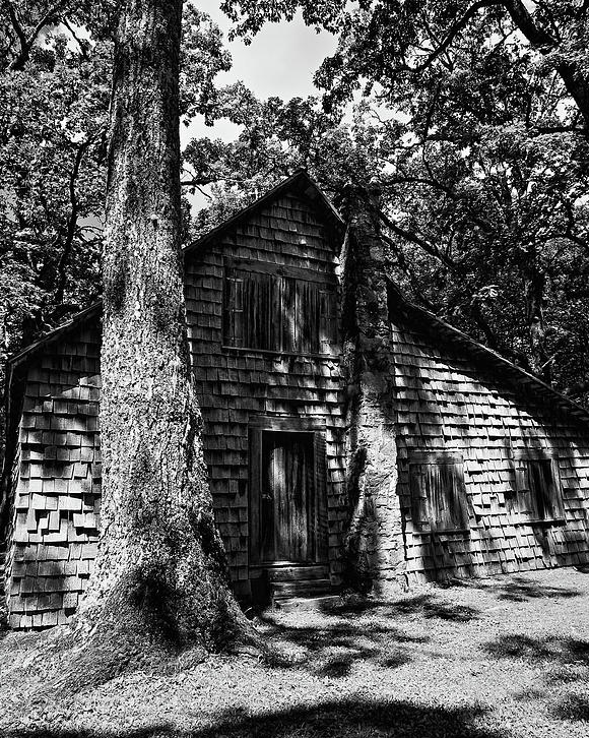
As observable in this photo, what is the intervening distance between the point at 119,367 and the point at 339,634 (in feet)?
14.4

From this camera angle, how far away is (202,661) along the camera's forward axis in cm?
519

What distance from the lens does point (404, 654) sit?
6600mm

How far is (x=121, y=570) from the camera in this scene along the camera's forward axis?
5343mm

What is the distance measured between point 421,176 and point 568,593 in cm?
1566

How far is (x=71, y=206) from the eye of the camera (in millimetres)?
16089

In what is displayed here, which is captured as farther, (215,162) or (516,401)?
(215,162)

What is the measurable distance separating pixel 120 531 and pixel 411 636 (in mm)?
4024

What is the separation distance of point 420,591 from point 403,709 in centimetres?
581

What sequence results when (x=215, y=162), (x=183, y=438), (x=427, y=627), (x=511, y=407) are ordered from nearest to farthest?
(x=183, y=438)
(x=427, y=627)
(x=511, y=407)
(x=215, y=162)

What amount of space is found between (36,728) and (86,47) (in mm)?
18943

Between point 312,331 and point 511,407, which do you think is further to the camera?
point 511,407

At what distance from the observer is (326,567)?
1034 centimetres

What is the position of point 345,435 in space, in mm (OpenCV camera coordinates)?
(937, 1211, 10852)

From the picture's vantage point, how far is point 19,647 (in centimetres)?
740

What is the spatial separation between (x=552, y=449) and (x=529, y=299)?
288 inches

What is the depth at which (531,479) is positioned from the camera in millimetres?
13154

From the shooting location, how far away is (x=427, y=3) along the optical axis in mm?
15993

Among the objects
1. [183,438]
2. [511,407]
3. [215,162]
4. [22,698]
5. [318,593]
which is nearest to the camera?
[22,698]

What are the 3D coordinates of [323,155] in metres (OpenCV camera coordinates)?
(1.01, -7.46, 20.64)

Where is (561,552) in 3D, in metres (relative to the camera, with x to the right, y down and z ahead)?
(5.91, 4.06, 13.18)

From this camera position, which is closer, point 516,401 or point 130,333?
point 130,333

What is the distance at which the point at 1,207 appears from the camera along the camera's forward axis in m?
15.6
